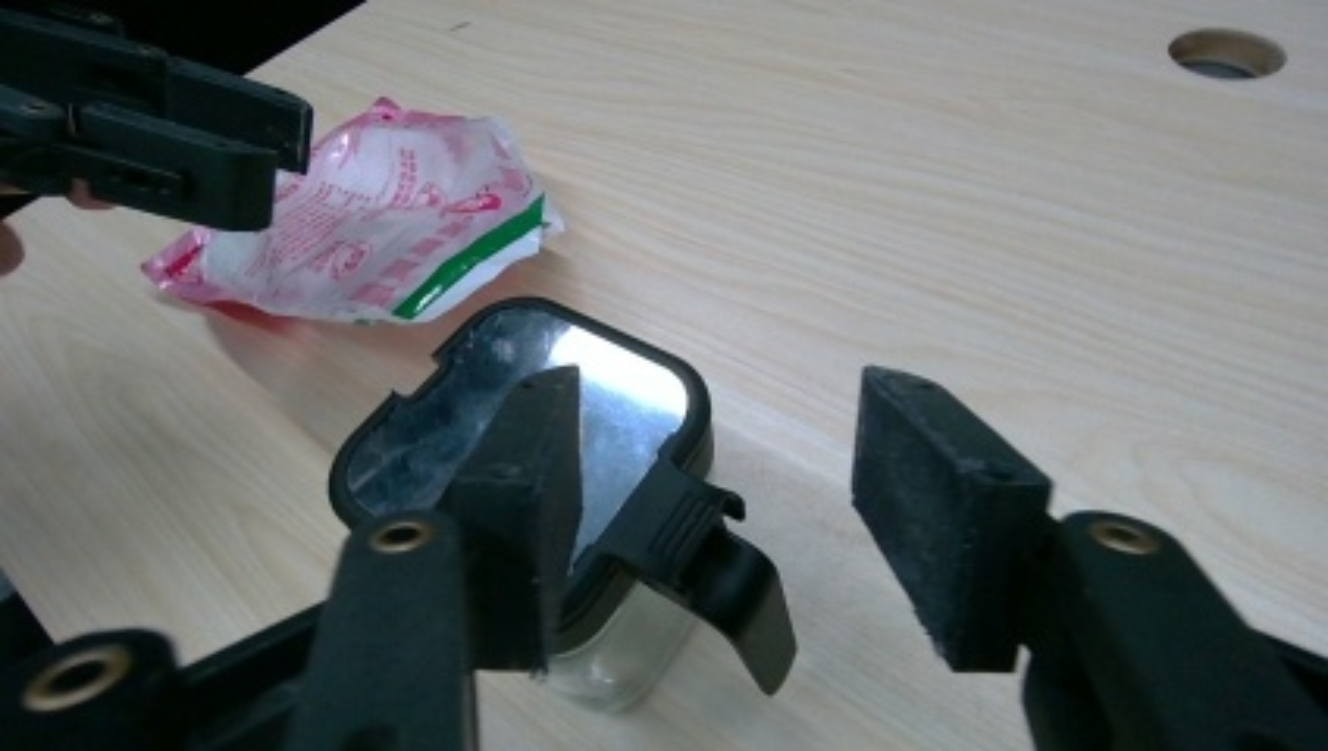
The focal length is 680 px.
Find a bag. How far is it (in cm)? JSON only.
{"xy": [377, 220], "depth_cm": 28.1}
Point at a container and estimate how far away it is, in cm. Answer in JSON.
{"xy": [624, 398], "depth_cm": 15.9}
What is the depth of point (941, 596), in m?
0.08
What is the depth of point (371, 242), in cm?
27.0
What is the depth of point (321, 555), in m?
0.24
